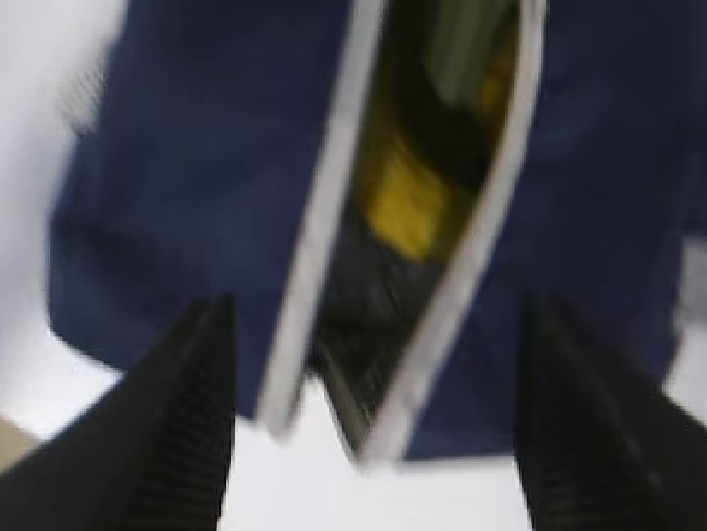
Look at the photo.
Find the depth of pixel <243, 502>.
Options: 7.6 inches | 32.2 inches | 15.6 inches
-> 15.6 inches
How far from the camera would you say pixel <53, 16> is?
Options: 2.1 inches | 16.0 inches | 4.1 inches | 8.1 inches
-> 16.0 inches
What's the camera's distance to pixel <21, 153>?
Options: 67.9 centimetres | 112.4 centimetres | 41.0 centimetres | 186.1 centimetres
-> 41.0 centimetres
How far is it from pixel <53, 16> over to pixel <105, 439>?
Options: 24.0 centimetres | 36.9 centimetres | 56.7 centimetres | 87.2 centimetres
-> 36.9 centimetres
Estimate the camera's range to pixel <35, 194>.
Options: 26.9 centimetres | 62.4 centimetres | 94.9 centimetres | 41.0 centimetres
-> 41.0 centimetres
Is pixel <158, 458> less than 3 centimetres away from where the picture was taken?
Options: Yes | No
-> No
